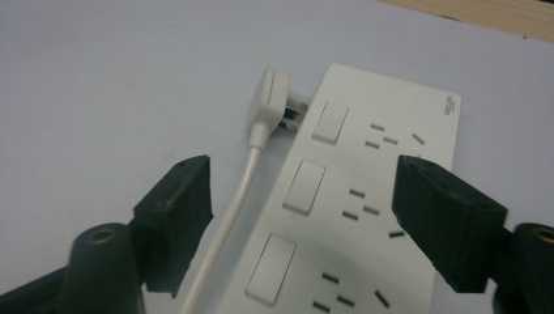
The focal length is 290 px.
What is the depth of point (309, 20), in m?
0.251
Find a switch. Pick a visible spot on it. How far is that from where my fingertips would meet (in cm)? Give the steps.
Where the fingertips would meet: pixel (298, 173), depth ≈ 11.2 cm
Switch: pixel (305, 186), depth ≈ 14.8 cm
Ahead = object depth - fingertip depth = 14.8 - 11.2 = 3.6 cm
Right of the fingertips ≈ 0.6 cm
Down from the fingertips ≈ 0.9 cm
Total distance = √(ahead² + right² + down²) = √(3.6² + 0.6² + 0.9²) = 3.8 cm
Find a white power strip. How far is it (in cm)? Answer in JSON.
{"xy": [331, 261], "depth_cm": 13.0}
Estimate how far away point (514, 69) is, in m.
0.210
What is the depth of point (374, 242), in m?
0.133
